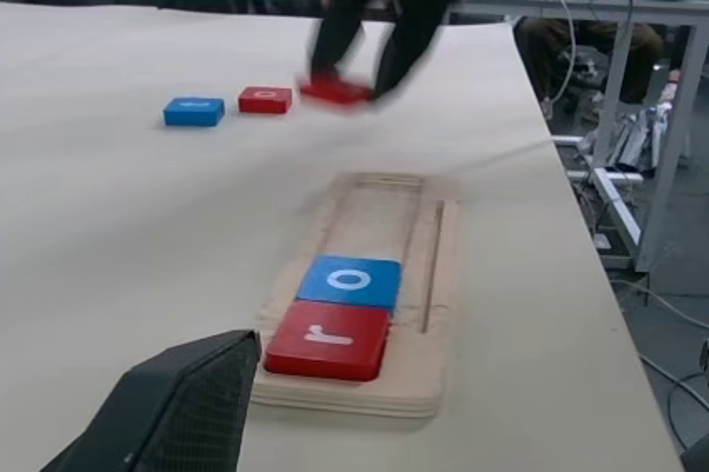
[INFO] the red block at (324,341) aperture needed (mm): 32
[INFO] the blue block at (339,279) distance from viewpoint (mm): 214
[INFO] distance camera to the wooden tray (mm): 274
